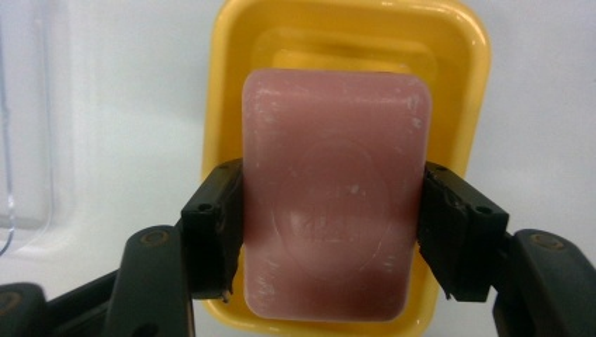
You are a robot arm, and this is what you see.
<question>how far the surface at x=575, y=77 from the pink soap bar at pixel x=336, y=204
[inches]</question>
<answer>About 5.2 inches</answer>
<question>what is distance between the surface at x=38, y=45 and the surface at x=42, y=17
[inches]</question>
<answer>About 0.5 inches</answer>
<question>So how far away from us is the surface at x=279, y=27 in this picture? [inches]</question>
<answer>About 4.4 inches</answer>
<question>From the camera's viewpoint, is the surface at x=322, y=86 closer in than the surface at x=42, y=17? Yes or no?</question>
<answer>Yes</answer>
<question>Distance to the surface at x=575, y=77 exceeds distance to the surface at x=304, y=285 by how much? [inches]</question>
<answer>About 2.0 inches</answer>
<question>Tell me the distance from the viewpoint to the pink soap bar at pixel x=336, y=204. [inches]</question>
<answer>About 3.0 inches</answer>
